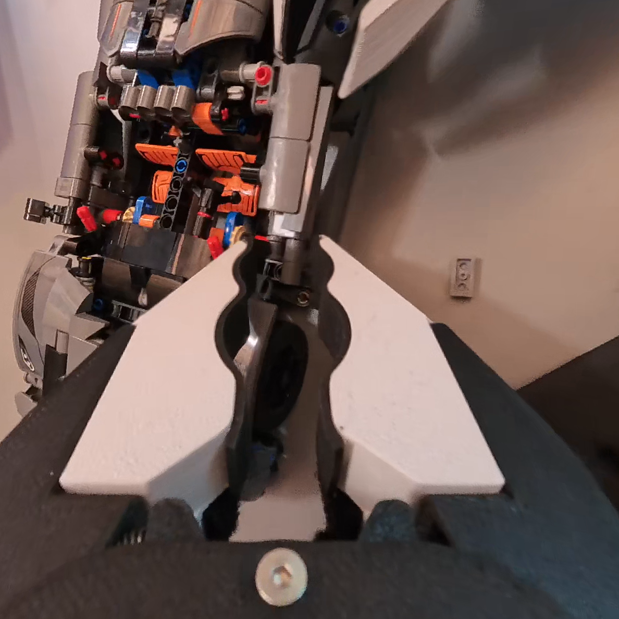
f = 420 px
Looking through the camera, the small grey plate seen at column 463, row 276 is about 164 millimeters away.
The camera sees the partly built grey lego car seen at column 186, row 121 at a depth of 146 millimeters.
As far as I can tell, the spot at pixel column 199, row 465 is 68 millimeters from the camera.
The nearer to the camera, of the spot at pixel column 193, row 434 and the spot at pixel column 554, row 49, is the spot at pixel column 193, row 434.
Along the camera's viewing axis, the spot at pixel column 31, row 110 is 259 millimeters out.
As far as I can tell, the spot at pixel column 158, row 339 is 89 millimeters from the camera.
Relative to the spot at pixel column 42, row 440, the spot at pixel column 127, row 296 is further back by 96 millimeters.
